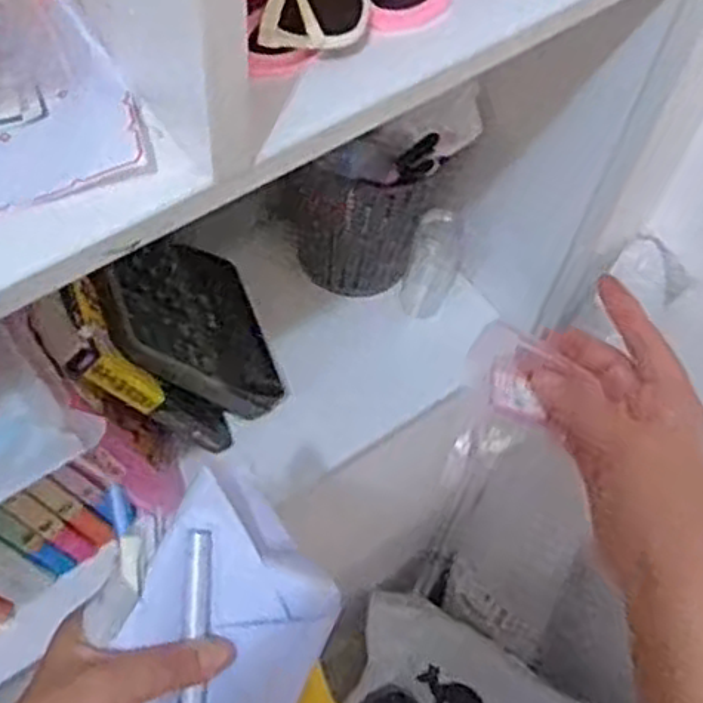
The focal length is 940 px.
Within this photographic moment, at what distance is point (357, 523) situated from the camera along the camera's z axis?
3.915 ft

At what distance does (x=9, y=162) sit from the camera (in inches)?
15.46

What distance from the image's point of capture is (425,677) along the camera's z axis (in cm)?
117.7

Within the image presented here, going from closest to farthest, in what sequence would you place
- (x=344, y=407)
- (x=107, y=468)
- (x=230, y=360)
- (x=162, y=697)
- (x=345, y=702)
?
(x=162, y=697)
(x=107, y=468)
(x=230, y=360)
(x=344, y=407)
(x=345, y=702)

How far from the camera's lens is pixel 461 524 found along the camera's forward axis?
1222 millimetres

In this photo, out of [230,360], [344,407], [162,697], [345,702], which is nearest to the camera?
[162,697]

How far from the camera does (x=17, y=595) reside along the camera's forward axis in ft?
2.194

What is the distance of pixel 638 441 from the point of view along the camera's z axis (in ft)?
1.505

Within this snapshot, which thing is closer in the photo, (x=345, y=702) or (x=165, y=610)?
(x=165, y=610)

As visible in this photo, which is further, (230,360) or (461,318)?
(461,318)

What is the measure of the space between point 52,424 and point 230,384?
26.9 centimetres

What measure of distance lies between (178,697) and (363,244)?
481mm

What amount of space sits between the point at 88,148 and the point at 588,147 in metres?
0.404

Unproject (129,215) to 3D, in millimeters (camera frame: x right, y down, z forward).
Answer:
(-93, -57, 386)

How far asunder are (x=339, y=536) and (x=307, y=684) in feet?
2.501

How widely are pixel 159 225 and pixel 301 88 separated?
0.096m

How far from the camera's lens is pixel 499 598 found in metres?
1.211

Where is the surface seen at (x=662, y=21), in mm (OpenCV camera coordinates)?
(186, -199, 570)

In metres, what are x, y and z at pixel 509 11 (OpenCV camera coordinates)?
(0.079, -0.170, 0.469)

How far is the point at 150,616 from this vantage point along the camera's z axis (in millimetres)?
442

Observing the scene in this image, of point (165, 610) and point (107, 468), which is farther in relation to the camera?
point (107, 468)

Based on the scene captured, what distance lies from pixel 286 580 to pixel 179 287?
352 mm

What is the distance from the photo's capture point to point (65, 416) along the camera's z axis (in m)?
0.487
